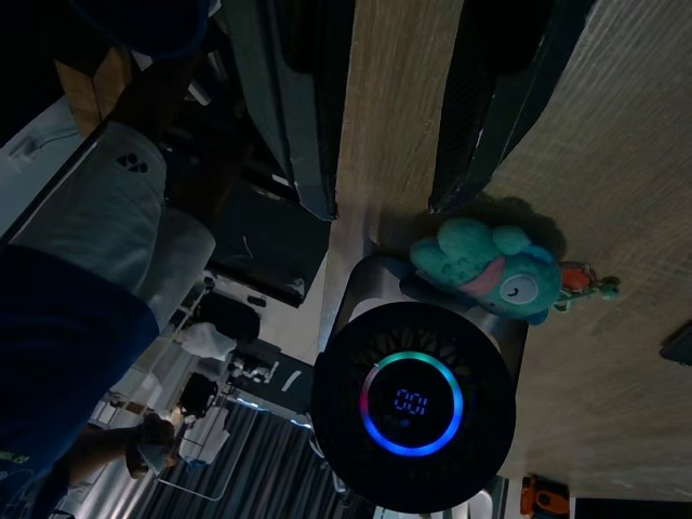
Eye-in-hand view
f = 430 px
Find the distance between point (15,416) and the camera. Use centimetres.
61.9 centimetres, roughly.
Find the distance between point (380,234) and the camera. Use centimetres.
32.7 centimetres, roughly.
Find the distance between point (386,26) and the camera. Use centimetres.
19.4 centimetres, roughly.
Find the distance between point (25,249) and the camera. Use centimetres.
69.5 centimetres, roughly.
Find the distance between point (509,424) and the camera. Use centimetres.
28.1 centimetres, roughly.
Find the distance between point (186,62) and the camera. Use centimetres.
96.0 centimetres, roughly.
